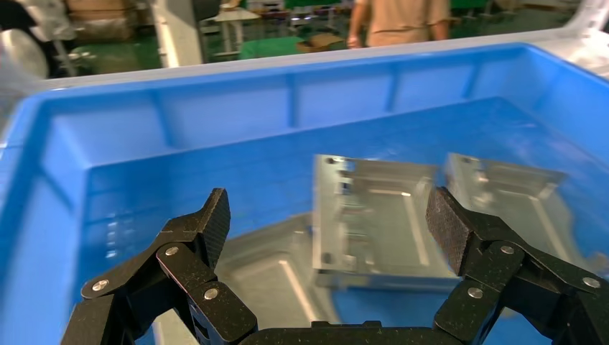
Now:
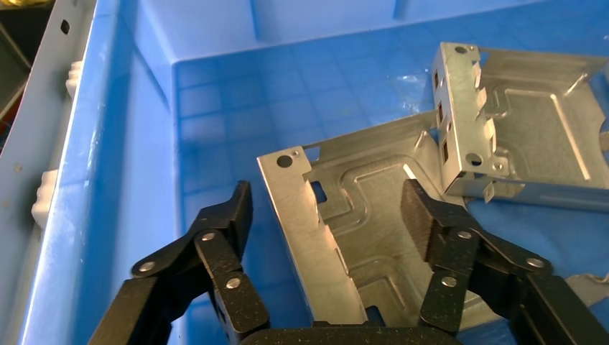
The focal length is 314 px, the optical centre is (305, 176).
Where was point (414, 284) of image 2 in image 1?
out of view
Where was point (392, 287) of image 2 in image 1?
out of view
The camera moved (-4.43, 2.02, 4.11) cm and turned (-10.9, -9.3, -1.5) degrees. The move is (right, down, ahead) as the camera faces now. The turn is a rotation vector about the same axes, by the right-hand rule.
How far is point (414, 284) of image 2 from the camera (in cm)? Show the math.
Match in image 1: out of view, so can't triangulate
Depth by eye ≈ 16.4 cm
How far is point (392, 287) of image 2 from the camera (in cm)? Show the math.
Match in image 1: out of view, so can't triangulate
Depth by eye ≈ 16.4 cm
